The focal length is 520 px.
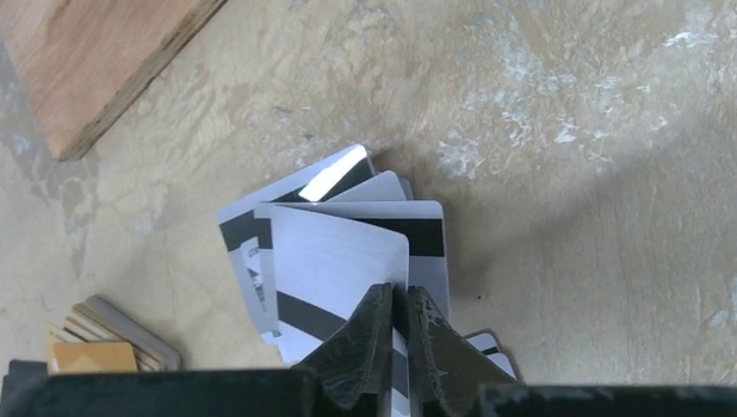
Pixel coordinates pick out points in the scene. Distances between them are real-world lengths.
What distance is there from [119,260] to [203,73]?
0.133 meters

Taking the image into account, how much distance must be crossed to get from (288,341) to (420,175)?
86mm

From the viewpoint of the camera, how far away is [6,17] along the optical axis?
1.037 feet

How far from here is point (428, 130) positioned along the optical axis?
7.43 inches

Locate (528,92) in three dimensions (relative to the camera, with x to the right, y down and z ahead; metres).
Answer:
(0.053, -0.038, 0.166)

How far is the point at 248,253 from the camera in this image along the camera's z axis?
22.1 cm

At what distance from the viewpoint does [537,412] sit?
0.102 ft

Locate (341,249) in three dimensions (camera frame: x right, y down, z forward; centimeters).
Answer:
(-0.9, 1.4, 17.6)

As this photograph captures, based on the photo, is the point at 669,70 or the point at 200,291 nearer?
the point at 669,70

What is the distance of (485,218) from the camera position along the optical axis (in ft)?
0.594

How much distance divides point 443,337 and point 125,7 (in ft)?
0.774

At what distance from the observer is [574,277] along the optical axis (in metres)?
0.167

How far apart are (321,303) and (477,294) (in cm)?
5.7

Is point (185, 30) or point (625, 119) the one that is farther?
point (185, 30)

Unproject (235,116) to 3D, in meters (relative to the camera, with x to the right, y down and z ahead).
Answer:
(-0.060, -0.042, 0.243)

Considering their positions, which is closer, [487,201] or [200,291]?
[487,201]

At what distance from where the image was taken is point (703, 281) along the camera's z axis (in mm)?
145

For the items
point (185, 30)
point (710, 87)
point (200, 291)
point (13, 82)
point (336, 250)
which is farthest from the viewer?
point (13, 82)

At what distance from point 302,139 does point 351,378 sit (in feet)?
0.511

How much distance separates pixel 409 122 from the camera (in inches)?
7.58

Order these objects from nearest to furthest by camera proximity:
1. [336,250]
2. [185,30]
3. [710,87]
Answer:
[710,87] → [336,250] → [185,30]

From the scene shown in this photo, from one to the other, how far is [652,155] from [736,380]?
71 mm

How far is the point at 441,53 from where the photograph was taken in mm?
181
